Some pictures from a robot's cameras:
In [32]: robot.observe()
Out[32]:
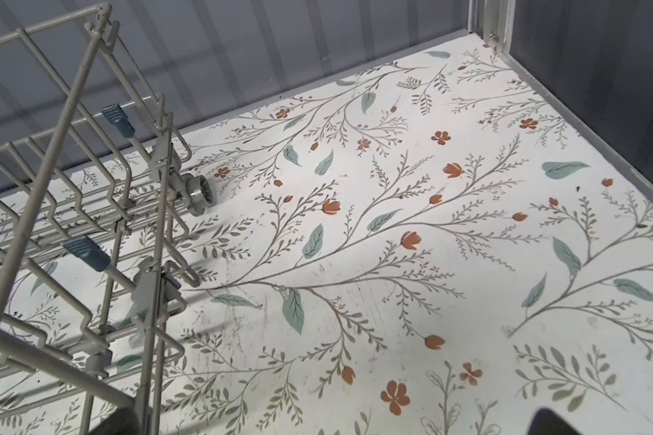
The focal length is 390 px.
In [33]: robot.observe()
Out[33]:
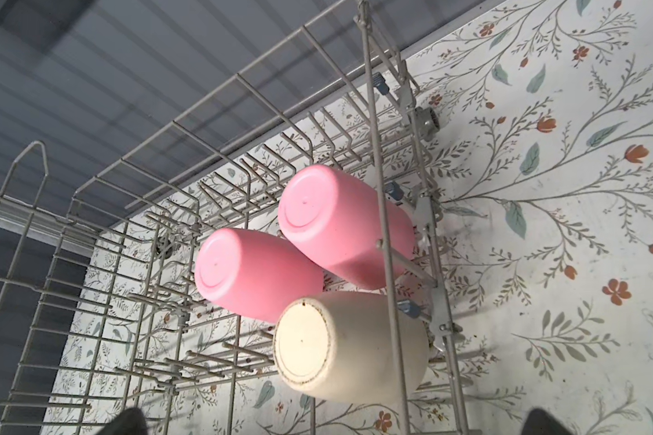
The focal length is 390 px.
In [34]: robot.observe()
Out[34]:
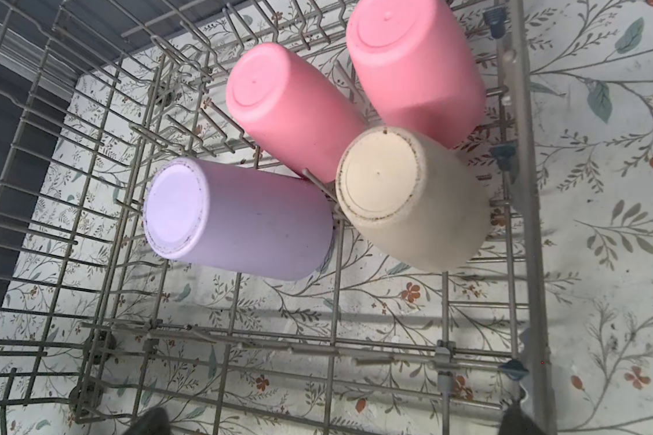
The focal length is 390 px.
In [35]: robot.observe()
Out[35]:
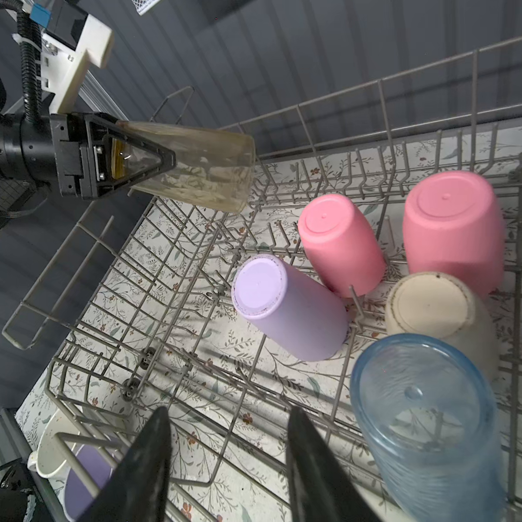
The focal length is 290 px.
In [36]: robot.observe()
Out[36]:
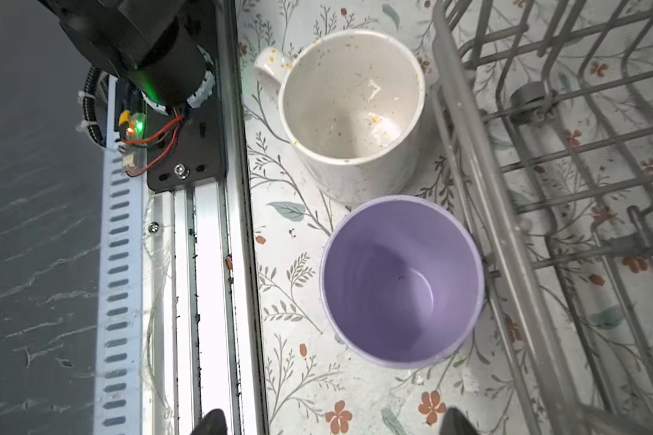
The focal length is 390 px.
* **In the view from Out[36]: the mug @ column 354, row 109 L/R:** Right.
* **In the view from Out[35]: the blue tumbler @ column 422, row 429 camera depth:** 144 mm.
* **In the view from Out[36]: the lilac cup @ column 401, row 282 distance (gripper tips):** 198 mm.
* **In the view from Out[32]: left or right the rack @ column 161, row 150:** Left.
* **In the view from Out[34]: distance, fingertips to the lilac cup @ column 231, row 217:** 167 mm.
